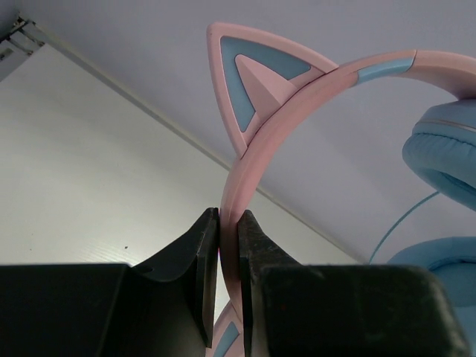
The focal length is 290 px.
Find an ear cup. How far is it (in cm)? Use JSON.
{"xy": [439, 152], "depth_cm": 13.4}
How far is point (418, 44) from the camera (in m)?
0.381
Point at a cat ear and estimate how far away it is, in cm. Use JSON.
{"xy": [258, 67], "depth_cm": 11.7}
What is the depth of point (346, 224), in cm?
76.6
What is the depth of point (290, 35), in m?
0.410
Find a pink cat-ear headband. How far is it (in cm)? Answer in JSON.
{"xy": [271, 81], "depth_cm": 11.8}
